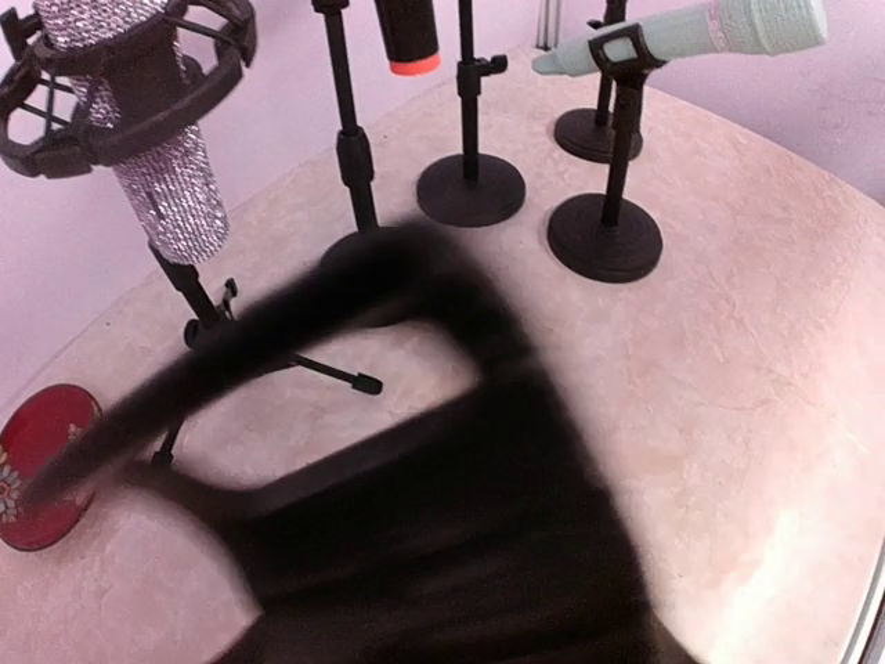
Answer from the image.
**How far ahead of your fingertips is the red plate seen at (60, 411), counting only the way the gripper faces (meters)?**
roughly 0.22 meters

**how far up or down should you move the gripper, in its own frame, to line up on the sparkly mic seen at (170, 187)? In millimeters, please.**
up: 66 millimeters

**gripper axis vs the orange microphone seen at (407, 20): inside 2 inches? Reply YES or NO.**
NO

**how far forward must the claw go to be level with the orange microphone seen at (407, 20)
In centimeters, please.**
roughly 23 centimeters

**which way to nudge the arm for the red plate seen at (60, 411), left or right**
left

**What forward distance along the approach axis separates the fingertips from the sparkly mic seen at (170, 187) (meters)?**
roughly 0.11 meters

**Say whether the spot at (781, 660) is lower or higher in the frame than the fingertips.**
lower

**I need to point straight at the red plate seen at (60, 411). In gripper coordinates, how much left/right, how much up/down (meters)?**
left: 0.35 meters, then down: 0.13 meters

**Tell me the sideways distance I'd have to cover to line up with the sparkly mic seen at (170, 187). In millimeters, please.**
left: 104 millimeters

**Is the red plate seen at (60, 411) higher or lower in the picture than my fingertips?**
higher

